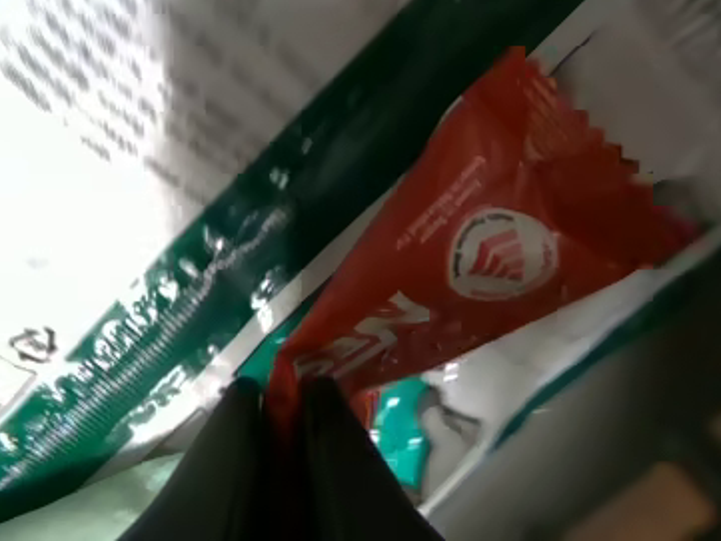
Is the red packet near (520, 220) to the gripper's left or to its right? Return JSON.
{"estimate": "right"}

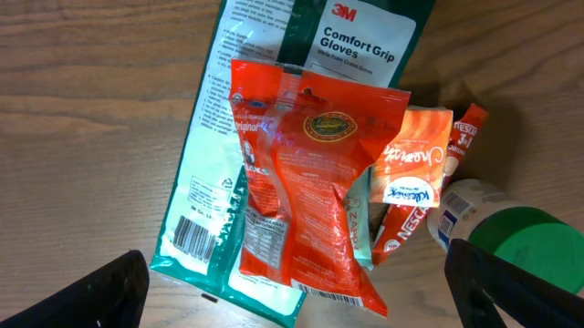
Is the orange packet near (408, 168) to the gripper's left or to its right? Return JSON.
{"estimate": "right"}

